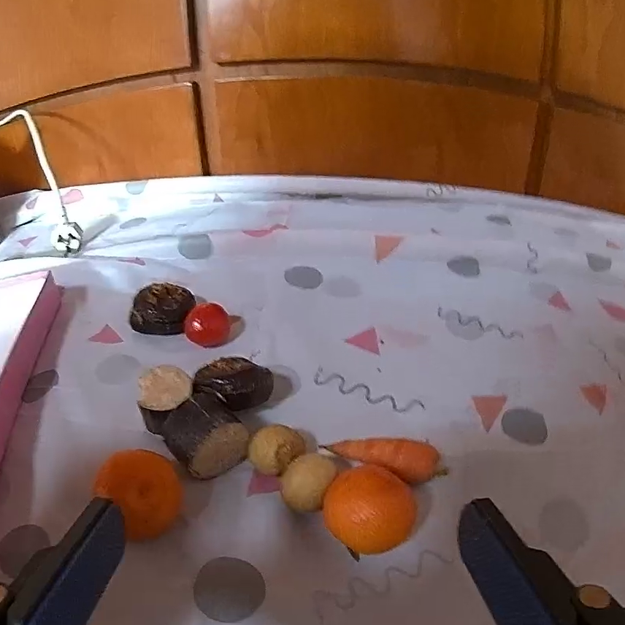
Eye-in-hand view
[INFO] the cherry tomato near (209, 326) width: 3 cm
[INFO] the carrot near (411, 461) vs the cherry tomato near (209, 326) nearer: the carrot
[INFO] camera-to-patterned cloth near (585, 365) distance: 27 cm
